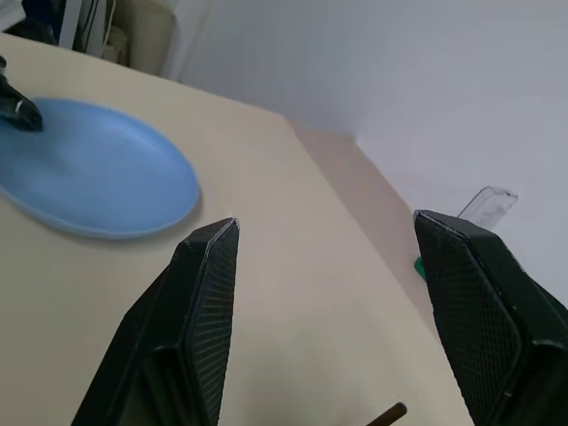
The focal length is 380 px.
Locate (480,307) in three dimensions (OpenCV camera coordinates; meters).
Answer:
(0.035, 0.017, 0.067)

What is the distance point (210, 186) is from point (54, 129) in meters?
0.174

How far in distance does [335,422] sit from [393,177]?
543mm

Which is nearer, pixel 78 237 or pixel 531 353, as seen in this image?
pixel 531 353

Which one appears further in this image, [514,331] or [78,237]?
[78,237]

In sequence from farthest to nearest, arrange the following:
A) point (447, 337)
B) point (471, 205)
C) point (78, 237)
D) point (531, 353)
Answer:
point (471, 205)
point (78, 237)
point (447, 337)
point (531, 353)

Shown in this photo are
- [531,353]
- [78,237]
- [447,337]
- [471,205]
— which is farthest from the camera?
[471,205]

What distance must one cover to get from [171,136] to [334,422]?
393 mm

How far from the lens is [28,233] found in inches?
11.60

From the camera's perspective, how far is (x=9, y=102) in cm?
32.4

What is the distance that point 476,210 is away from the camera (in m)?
0.615

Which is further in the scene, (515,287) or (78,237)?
(78,237)

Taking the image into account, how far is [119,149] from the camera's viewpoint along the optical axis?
16.70 inches

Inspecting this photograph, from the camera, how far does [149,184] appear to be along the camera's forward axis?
1.327ft

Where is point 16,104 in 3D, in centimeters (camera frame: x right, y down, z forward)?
(-23.1, -9.4, 32.8)

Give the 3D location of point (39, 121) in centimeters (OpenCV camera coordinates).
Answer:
(-23.4, -8.8, 36.4)

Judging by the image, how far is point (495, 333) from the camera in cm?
6.3

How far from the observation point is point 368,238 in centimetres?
57.3

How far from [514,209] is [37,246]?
0.625 m

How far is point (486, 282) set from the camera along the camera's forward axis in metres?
0.066

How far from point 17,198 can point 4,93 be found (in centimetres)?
9.7

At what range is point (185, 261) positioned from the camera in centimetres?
7.3

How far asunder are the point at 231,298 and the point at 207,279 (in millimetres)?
20
